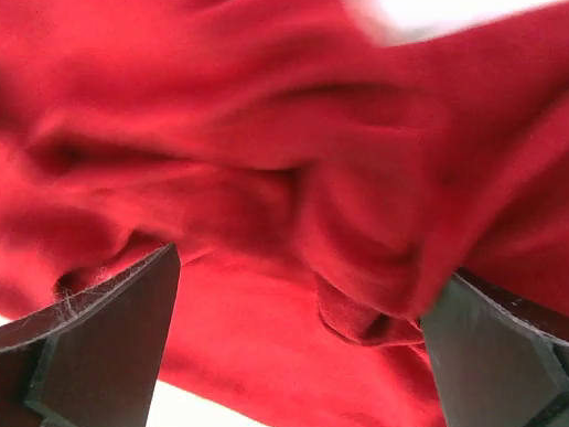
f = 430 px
* **the surface at (79, 315) depth (from camera):** 9.1cm
* **the surface at (168, 300) depth from viewpoint:** 14.0cm
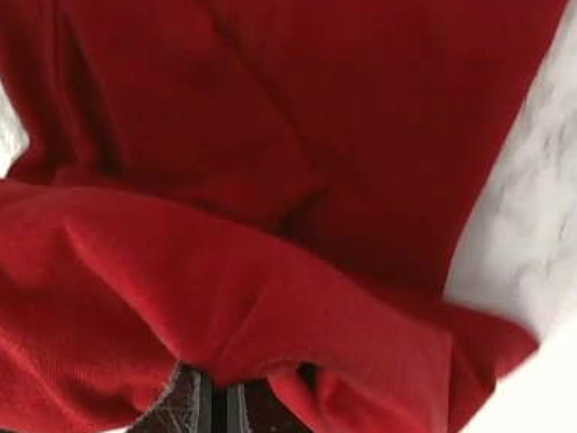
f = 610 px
* **the surface at (318, 89) depth (from camera):** 23.2cm
* **the surface at (521, 117) depth from viewpoint:** 20.6cm
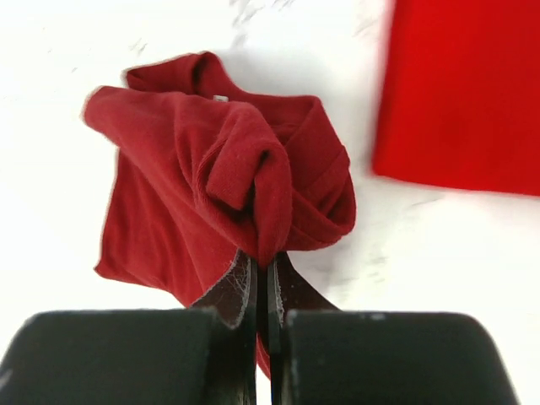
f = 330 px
* **the surface at (347, 278) depth (from camera):** 31.2cm
* **the surface at (271, 299) depth from viewpoint:** 8.6cm
